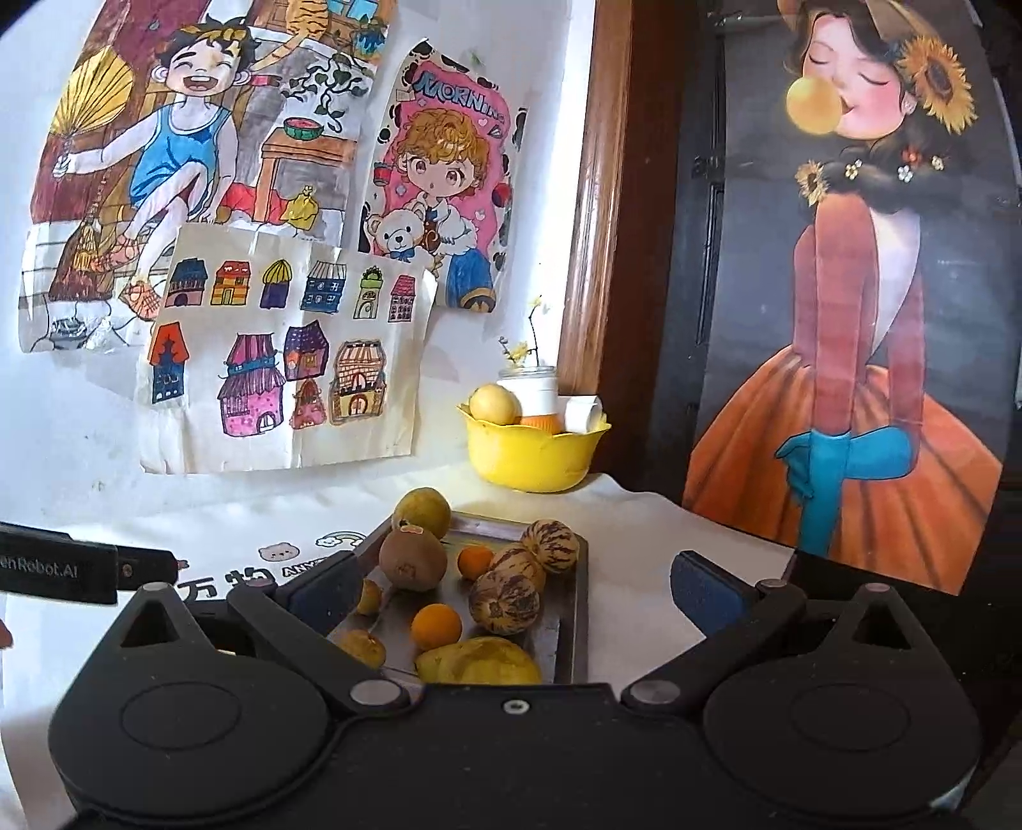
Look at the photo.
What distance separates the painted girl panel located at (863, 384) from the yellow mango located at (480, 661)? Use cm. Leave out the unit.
74.7
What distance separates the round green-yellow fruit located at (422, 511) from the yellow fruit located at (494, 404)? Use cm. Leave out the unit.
19.2
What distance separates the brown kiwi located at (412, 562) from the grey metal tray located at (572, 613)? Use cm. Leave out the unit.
13.0
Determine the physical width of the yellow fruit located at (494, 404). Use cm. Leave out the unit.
4.7
